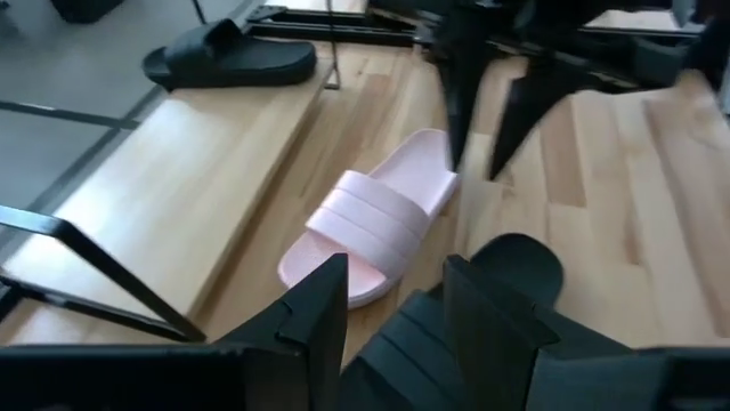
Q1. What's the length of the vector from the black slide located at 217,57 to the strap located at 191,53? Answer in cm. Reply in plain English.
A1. My estimate is 3.2cm.

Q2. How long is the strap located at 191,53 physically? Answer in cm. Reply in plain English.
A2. Around 11.2cm long.

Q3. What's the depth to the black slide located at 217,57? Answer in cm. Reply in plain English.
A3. Roughly 48.9cm.

